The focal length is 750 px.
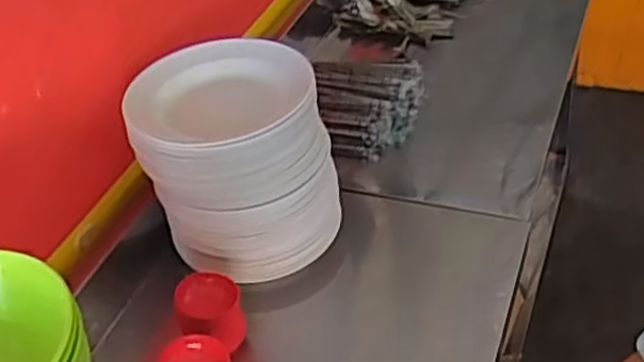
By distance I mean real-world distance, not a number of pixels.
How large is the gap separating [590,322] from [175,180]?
1363mm

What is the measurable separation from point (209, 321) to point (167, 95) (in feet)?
0.966

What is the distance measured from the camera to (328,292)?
1.023 metres

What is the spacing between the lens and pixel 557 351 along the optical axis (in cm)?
184.7

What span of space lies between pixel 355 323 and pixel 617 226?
1307mm

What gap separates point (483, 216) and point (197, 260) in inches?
16.08

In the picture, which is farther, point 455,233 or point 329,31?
point 329,31

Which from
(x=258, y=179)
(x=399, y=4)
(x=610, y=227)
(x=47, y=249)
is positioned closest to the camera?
(x=258, y=179)

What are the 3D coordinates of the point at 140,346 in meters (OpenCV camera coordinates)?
(-0.262, 0.240, 1.093)

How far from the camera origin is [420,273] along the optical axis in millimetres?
1061

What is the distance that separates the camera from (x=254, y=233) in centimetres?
93.0

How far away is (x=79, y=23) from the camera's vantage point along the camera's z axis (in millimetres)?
944

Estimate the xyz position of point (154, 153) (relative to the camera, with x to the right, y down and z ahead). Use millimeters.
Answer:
(-191, -30, 872)

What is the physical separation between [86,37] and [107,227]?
24.3cm

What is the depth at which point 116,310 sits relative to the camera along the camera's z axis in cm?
101.4

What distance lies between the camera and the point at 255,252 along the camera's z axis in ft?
3.118

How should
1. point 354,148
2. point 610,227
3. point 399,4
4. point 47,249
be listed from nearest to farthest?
point 47,249 → point 354,148 → point 399,4 → point 610,227

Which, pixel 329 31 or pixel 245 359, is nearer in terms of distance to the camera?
pixel 245 359

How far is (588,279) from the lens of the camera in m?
1.931

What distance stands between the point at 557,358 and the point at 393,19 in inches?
37.37

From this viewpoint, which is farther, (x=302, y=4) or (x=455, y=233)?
(x=302, y=4)

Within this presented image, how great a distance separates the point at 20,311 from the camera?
589 millimetres

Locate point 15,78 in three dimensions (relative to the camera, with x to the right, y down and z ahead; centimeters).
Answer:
(-33.0, -11.0, 83.9)
